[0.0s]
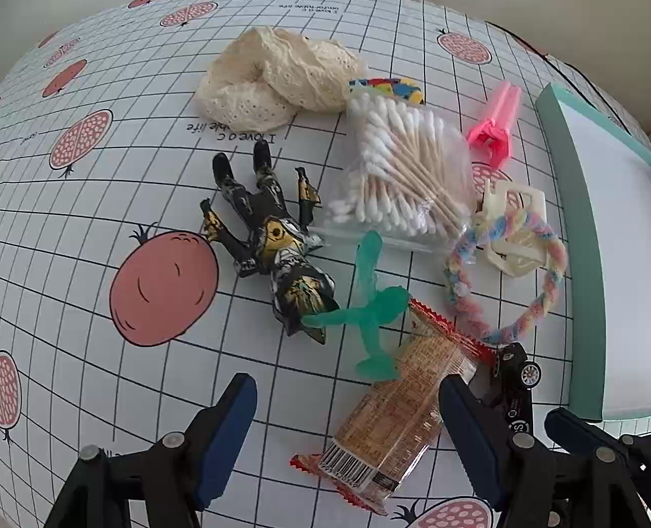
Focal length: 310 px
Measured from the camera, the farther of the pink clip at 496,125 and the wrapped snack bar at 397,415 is the pink clip.
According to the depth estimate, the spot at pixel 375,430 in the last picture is 11.2cm from the camera.
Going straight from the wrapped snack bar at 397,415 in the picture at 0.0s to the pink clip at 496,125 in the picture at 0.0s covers 19.6cm.
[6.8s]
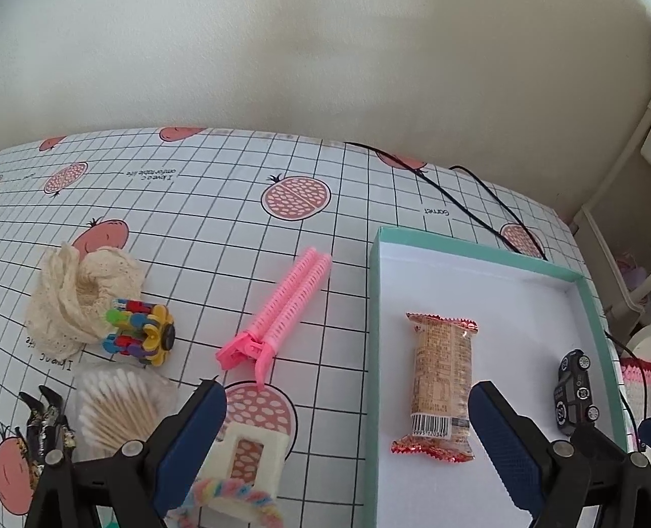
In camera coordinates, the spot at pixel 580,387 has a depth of 16.4cm.
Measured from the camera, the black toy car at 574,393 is 16.4cm away.
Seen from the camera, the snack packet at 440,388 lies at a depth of 16.2cm.
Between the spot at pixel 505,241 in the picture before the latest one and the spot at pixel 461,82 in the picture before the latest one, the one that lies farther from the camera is the spot at pixel 461,82 in the picture before the latest one.
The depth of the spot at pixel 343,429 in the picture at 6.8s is 16.9cm.
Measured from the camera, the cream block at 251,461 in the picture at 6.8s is 12.8cm away.
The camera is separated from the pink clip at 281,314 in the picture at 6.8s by 18.7cm.
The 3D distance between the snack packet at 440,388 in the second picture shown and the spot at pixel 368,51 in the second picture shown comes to 39.5cm.
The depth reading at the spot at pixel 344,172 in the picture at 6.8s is 33.5cm.
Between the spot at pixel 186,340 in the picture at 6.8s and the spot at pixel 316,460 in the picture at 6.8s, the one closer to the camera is the spot at pixel 316,460 in the picture at 6.8s.
